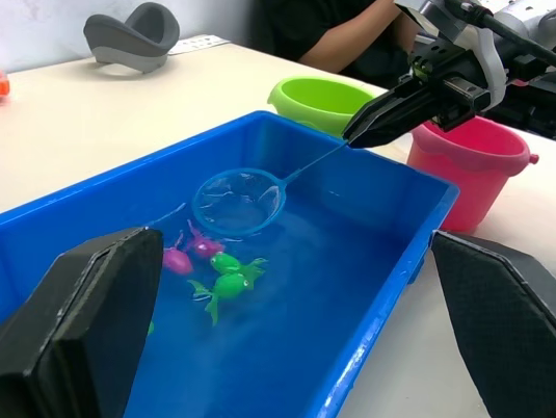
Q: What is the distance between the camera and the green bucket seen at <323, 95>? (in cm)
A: 47.8 cm
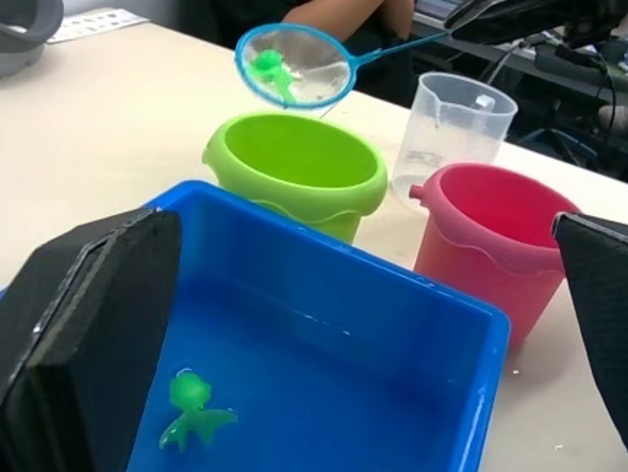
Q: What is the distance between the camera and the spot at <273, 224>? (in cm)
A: 34.3 cm
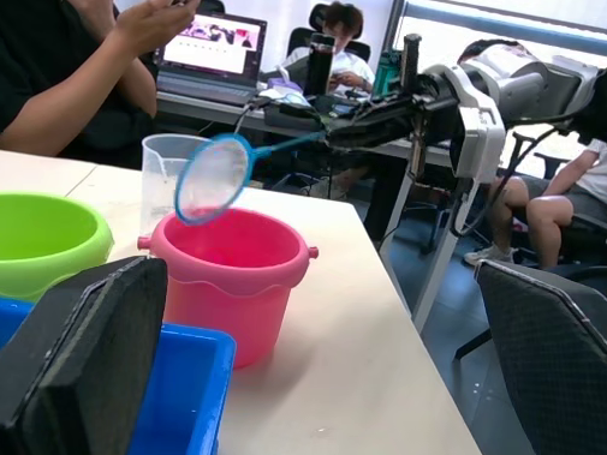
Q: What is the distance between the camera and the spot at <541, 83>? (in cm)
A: 40.3 cm
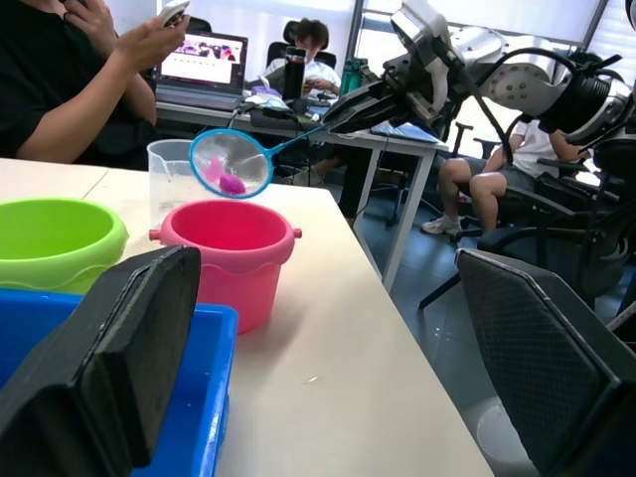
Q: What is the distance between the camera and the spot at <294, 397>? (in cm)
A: 32.5 cm
